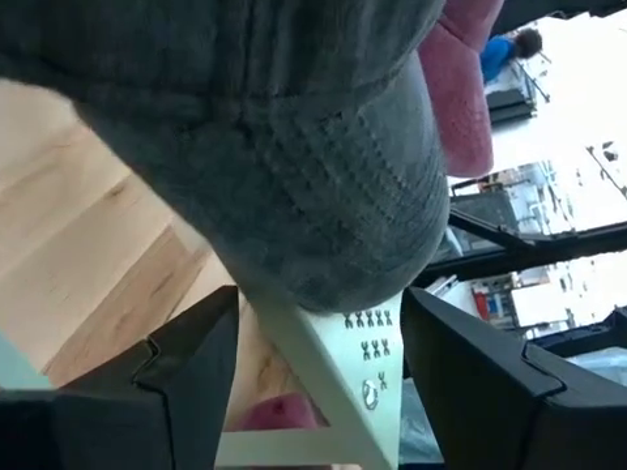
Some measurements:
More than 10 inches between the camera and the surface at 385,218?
no
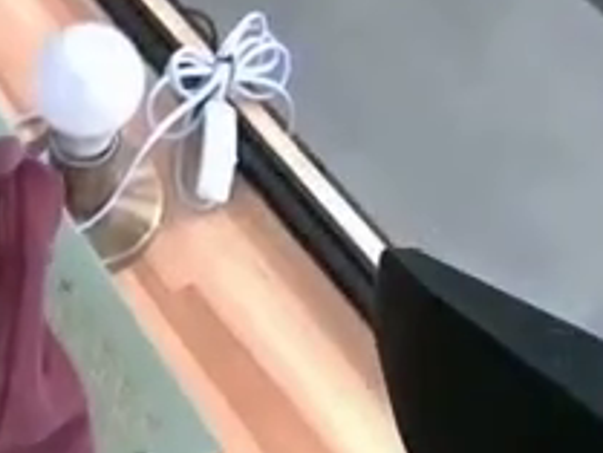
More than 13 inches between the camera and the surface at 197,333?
yes
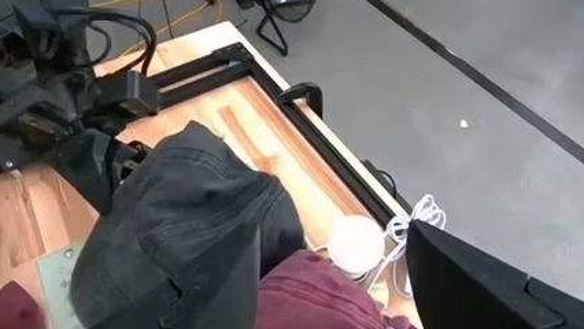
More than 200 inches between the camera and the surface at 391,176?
no
